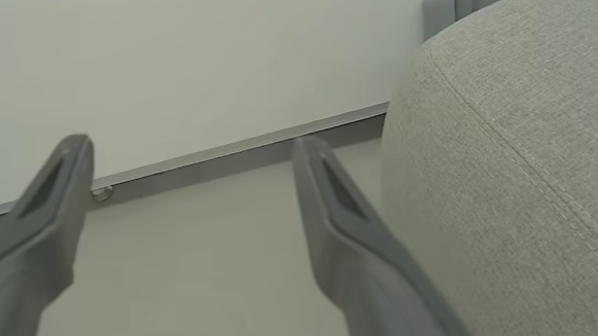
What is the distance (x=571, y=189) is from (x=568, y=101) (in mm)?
60

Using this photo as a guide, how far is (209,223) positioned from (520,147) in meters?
0.534

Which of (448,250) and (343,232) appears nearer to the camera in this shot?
(343,232)

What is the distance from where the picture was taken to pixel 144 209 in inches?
32.90

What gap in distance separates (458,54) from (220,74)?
0.383m

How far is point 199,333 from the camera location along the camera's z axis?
0.657m

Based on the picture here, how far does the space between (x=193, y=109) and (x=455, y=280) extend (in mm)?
470

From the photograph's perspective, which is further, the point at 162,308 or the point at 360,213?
the point at 162,308

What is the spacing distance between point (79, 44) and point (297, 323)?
457 mm

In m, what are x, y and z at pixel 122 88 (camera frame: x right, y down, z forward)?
(-0.251, -0.112, 0.693)

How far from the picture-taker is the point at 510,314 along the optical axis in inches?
12.86

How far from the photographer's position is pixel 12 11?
1.903 feet

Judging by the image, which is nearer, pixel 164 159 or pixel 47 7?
pixel 47 7

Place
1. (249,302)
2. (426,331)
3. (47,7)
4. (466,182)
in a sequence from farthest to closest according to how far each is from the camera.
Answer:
(249,302) → (47,7) → (466,182) → (426,331)

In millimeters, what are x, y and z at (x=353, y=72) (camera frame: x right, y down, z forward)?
(78, -139, 765)

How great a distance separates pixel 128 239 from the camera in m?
0.792

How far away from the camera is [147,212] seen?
827 millimetres

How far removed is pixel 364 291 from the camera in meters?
0.082

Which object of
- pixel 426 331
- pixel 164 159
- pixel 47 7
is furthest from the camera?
pixel 164 159

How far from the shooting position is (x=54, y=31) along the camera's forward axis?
61.2cm

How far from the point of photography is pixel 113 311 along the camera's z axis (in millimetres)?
695

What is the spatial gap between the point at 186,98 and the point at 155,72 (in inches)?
2.49

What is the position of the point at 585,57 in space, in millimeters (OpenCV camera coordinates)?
(173, -70, 352)
